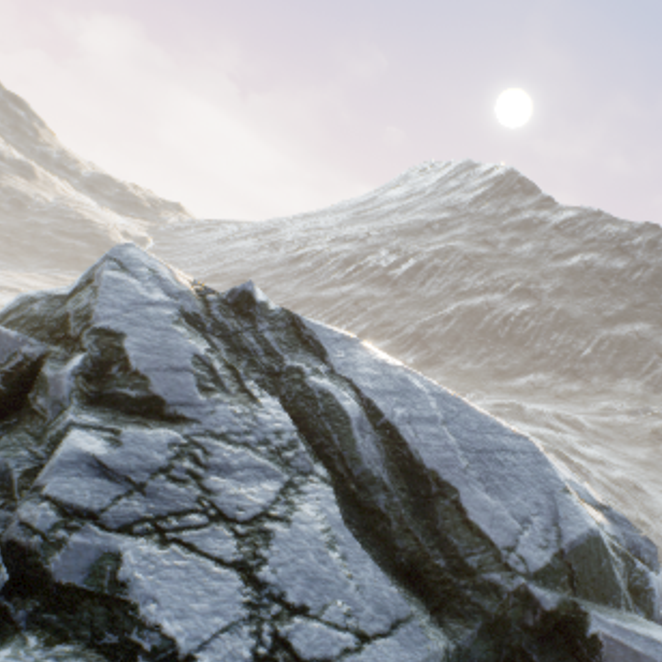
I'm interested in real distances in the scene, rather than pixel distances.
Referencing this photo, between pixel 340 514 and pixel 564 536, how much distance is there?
180 inches

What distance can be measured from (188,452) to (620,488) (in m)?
36.6

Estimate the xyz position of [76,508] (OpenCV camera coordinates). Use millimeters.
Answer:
(-3358, 2435, 9711)

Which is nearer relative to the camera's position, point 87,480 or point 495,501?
point 87,480

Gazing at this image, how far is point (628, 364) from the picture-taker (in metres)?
74.7

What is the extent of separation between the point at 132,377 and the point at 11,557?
3716 millimetres

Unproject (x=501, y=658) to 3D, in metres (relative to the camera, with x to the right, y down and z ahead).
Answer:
(2.82, 5.42, 10.74)

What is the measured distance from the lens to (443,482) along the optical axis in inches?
495

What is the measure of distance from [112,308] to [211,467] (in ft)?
14.4

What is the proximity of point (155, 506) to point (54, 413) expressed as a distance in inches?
132

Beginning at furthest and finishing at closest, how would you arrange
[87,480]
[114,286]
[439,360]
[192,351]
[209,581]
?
1. [439,360]
2. [114,286]
3. [192,351]
4. [87,480]
5. [209,581]

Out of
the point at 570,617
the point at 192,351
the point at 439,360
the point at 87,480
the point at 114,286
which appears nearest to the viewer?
the point at 87,480

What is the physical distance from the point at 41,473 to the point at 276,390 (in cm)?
466

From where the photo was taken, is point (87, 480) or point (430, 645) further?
point (87, 480)

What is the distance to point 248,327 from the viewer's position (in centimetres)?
1520

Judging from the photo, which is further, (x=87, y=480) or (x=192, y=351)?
(x=192, y=351)

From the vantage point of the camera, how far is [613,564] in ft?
44.1

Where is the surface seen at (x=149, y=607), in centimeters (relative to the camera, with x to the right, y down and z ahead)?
(-218, 343, 868)

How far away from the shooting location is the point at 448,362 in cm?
7652

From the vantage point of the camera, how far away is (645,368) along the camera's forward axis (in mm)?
73926

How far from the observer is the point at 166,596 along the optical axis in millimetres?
8789

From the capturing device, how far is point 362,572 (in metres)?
10.1

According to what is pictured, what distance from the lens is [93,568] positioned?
910cm
